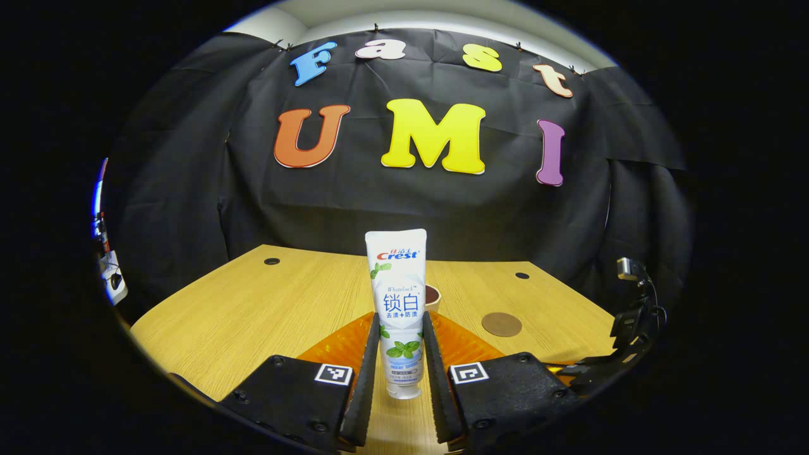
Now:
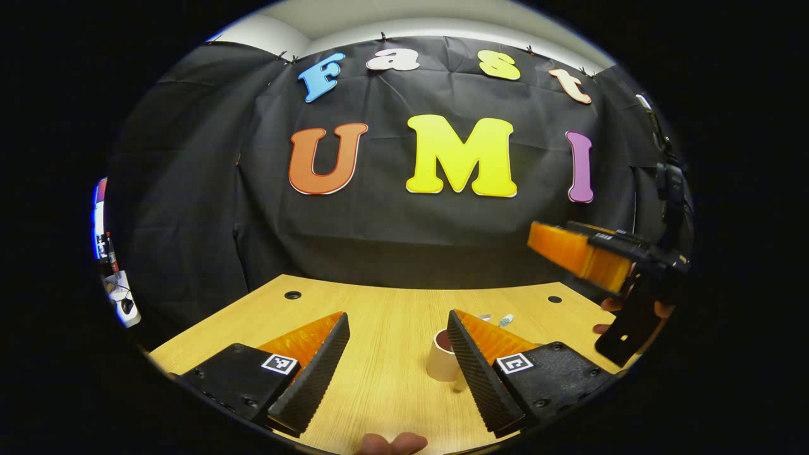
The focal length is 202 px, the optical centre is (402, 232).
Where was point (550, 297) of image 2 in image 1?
[518, 274]
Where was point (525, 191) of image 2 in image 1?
[493, 170]
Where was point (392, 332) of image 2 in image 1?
[361, 289]
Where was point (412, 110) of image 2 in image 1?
[392, 94]
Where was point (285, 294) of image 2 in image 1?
[265, 261]
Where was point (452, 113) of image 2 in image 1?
[429, 98]
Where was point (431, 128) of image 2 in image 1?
[407, 110]
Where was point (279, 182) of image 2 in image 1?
[265, 157]
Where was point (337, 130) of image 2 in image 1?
[322, 111]
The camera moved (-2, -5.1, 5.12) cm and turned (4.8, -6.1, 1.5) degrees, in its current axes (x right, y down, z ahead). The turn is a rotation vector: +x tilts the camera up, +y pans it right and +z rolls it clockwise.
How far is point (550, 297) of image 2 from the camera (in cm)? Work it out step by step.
In image 1: (518, 274)
Lens distortion: too large to triangulate
Depth ≈ 46.5 cm
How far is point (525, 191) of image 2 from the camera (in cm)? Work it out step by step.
In image 1: (493, 170)
Lens distortion: too large to triangulate
Depth ≈ 53.6 cm
